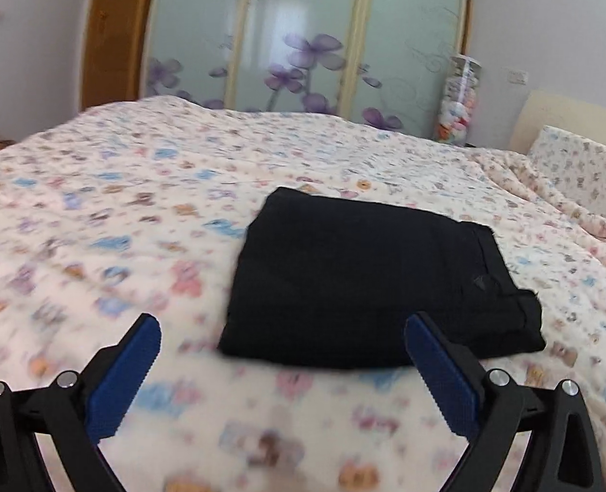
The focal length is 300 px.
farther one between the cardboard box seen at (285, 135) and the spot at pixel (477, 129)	not in this picture
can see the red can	no
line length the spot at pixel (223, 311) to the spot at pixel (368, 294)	4.4 inches
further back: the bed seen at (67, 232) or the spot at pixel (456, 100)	the spot at pixel (456, 100)
